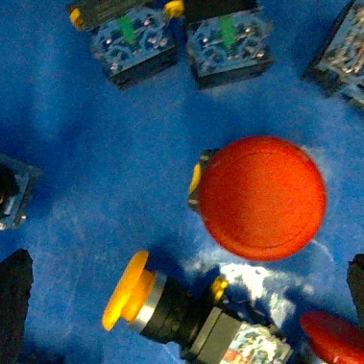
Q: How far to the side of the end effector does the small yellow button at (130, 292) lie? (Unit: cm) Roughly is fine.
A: Roughly 2 centimeters to the left for the small yellow button at (130, 292).
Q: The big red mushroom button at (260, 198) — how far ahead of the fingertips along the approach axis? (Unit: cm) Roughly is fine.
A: I'd say 2 centimeters.
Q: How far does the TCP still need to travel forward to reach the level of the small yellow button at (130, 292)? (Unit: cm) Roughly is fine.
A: About 4 centimeters.
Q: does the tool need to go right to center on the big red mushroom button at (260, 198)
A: yes
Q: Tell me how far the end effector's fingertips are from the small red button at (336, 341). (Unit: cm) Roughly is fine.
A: Something like 10 centimeters.
